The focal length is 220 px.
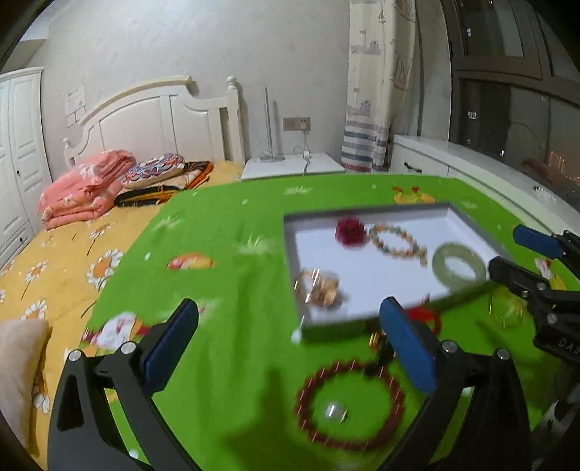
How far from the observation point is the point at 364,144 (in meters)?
1.050

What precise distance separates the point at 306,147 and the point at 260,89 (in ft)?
1.625

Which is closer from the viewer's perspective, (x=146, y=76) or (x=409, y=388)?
(x=409, y=388)

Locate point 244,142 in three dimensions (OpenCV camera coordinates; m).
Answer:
(-0.285, -0.615, 1.331)

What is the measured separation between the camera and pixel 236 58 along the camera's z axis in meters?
1.022

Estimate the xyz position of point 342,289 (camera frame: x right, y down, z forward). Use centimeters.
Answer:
(5.4, 5.2, 21.9)

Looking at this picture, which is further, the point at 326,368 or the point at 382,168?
the point at 382,168

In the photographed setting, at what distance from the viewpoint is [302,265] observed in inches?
9.97

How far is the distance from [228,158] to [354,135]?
798 millimetres

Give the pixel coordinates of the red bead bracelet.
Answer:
[349,405]

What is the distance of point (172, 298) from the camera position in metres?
0.217

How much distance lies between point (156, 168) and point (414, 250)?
1.117 metres

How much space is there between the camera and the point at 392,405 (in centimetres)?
11.7

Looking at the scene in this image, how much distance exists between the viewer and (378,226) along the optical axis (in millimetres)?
298

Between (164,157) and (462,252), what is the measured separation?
4.221ft

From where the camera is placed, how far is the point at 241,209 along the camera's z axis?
1.270 ft

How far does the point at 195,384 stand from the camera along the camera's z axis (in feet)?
0.459

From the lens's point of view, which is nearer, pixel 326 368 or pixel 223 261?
pixel 326 368
